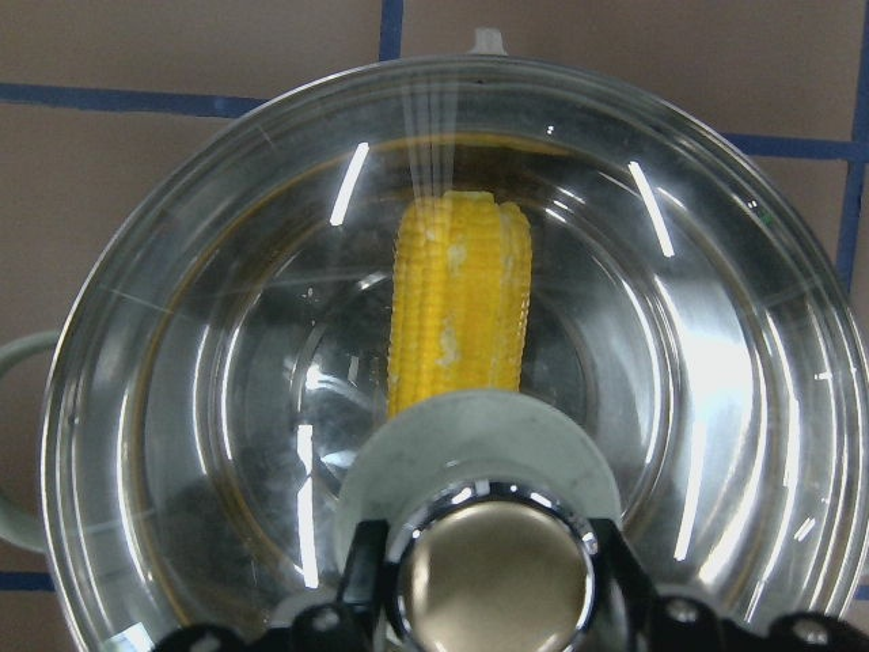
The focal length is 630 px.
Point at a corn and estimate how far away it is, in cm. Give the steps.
Location: (463, 247)
Edges: (393, 301), (528, 309)
Span in the image = sqrt((528 - 393)^2 + (309 - 301)^2) = 135 px
Physical span ≈ 4.9 cm
Distance = focal length * physical span / span in the image = 630 * 4.9 / 135 = 22.9 cm
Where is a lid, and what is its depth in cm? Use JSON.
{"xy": [219, 390], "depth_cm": 23.8}
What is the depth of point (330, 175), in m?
0.194
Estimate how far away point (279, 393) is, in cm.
26.2
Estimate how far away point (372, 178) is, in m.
0.202
